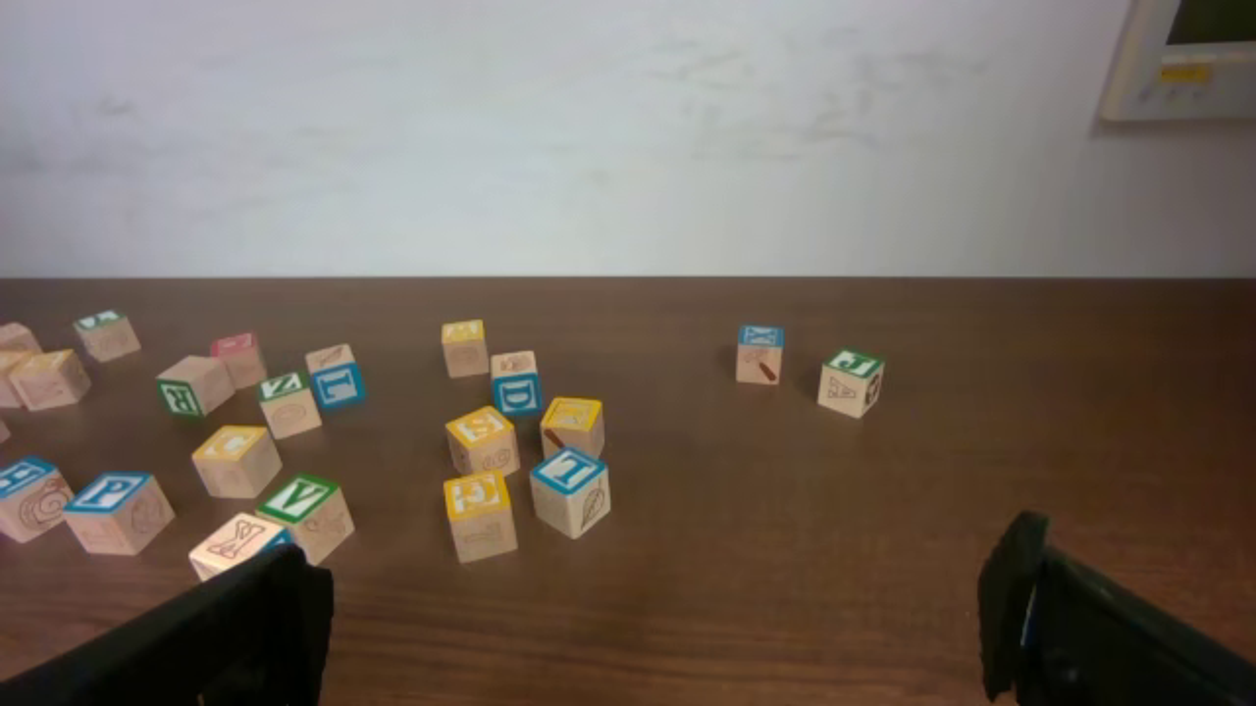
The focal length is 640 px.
If a divider is placed between the cube @ 477,497 and the block @ 120,512, on which side of it in the image does the block @ 120,512 end up, right or left? Format: JSON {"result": "left"}
Would taping a card over the left half of the image leave the block @ 120,512 mostly uncovered? Format: JSON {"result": "no"}
